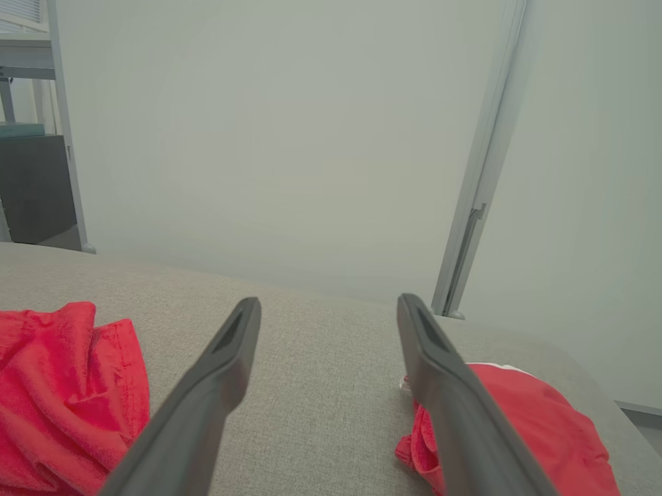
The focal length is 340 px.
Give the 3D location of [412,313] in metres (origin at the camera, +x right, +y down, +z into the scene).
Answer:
(0.023, 0.018, 0.094)

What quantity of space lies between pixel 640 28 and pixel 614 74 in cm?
8.0

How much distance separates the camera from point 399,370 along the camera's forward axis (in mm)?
363

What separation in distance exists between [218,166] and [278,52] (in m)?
0.279

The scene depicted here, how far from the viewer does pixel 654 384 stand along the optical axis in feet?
2.614

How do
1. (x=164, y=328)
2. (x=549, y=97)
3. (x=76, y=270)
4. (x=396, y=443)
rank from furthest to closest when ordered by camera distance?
1. (x=549, y=97)
2. (x=76, y=270)
3. (x=164, y=328)
4. (x=396, y=443)

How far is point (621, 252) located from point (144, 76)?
1.123 metres

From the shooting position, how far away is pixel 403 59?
69.6cm

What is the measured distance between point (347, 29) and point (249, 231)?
483 millimetres

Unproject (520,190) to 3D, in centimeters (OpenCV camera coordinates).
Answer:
(39.1, -11.8, 72.3)

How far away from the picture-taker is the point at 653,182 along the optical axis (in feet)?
2.220

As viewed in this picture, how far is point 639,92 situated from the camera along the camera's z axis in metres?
0.640

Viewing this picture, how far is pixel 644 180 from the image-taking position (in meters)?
0.678

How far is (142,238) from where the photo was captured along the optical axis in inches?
36.37

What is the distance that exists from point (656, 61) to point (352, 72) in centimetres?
55.4

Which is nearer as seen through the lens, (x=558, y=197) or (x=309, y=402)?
(x=309, y=402)

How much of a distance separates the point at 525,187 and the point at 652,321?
17.31 inches

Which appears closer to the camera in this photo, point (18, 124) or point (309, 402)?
point (309, 402)

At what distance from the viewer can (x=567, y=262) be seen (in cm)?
74.8

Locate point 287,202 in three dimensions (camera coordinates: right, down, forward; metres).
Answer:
(-0.105, -0.106, 0.819)

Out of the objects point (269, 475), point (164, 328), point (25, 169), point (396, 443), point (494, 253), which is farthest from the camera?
point (25, 169)

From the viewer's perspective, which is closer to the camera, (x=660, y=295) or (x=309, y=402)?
(x=309, y=402)

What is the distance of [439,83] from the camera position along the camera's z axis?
2.286 feet
